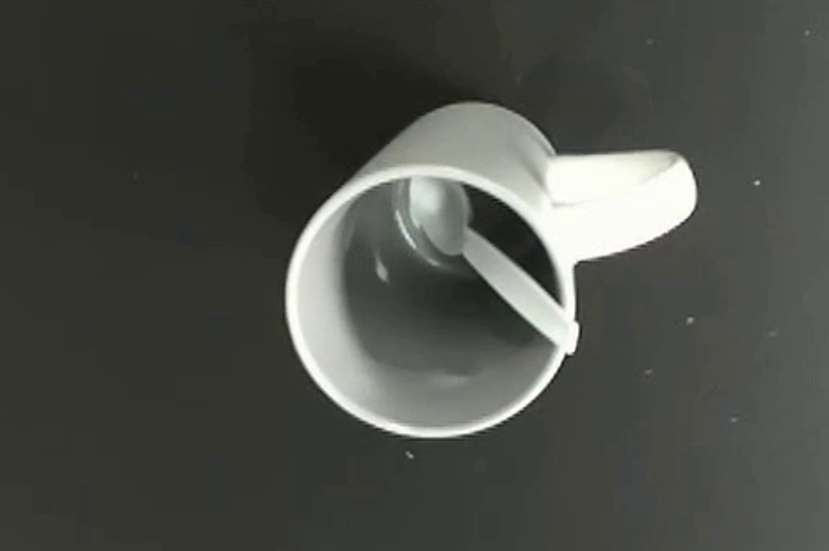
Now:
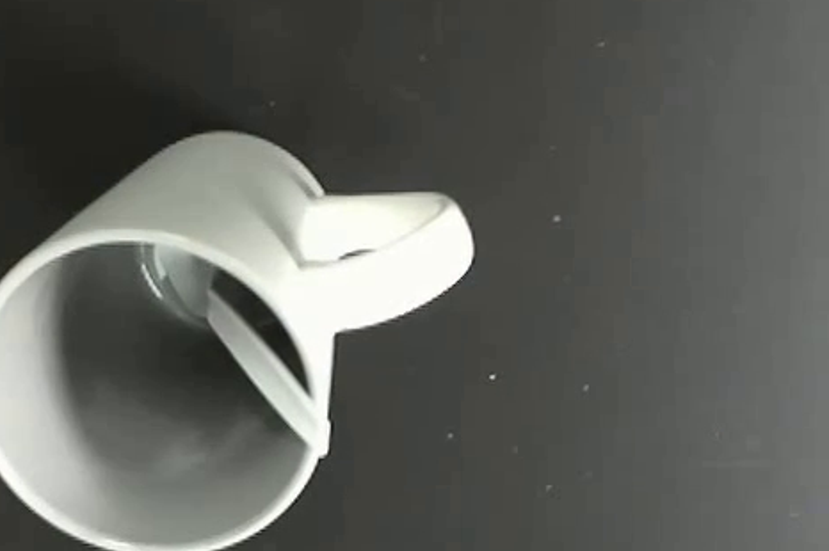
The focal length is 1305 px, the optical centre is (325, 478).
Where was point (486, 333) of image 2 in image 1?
[700, 281]
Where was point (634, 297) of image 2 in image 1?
[821, 255]
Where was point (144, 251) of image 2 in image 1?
[407, 201]
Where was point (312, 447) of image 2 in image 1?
[559, 346]
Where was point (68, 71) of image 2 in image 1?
[348, 50]
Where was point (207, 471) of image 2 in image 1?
[460, 376]
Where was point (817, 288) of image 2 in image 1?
out of view
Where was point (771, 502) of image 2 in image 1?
out of view
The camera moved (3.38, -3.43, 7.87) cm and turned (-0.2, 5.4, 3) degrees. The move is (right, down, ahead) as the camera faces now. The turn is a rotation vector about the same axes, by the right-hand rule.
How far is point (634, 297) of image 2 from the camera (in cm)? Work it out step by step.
Match in image 1: (821, 255)
Lens distortion: small
Corrected for the turn = (821, 255) rotated by (0.2, -5.4, -3) degrees = (673, 235)
Shift in y = 235 - 297 = -62 px
Pixels from centre = 235 - 478 = -243 px
Depth = (focal length * move down - pixels from centre * move ahead) / shift = (1305 * (-3.43) - (-243) * 7.87) / (-62) = (-4476.15 - (-1912.41)) / (-62) = -2563.74 / (-62) = 41.4 cm
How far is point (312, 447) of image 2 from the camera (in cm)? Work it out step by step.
Match in image 1: (559, 346)
Lens distortion: small
Corrected for the turn = (559, 346) rotated by (0.2, -5.4, -3) degrees = (427, 334)
Shift in x = 427 - 312 = 115 px
Pixels from centre = 427 - 325 = 102 px
Depth = (focal length * move right - pixels from centre * move ahead) / shift = (1305 * 3.38 - 102 * 7.87) / 115 = (4410.9 - 802.74) / 115 = 3608.16 / 115 = 31.4 cm
